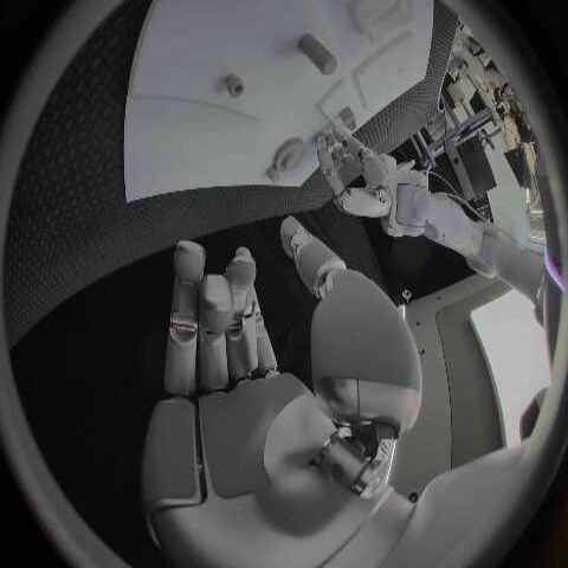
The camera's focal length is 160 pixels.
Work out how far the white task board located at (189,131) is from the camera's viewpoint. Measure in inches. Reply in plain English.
The white task board located at (189,131) appears at a camera distance of 4.5 in.
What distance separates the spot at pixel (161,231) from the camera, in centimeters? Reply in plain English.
Relative to the camera, the spot at pixel (161,231) sits at a depth of 22.5 cm.
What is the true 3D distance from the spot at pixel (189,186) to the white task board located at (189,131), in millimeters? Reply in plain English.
A straight line from the spot at pixel (189,186) to the white task board located at (189,131) would be 75 mm long.
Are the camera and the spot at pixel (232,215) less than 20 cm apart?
no
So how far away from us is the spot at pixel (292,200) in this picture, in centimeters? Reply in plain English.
From the lens, the spot at pixel (292,200) is about 49.5 cm away.
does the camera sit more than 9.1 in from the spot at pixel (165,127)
no
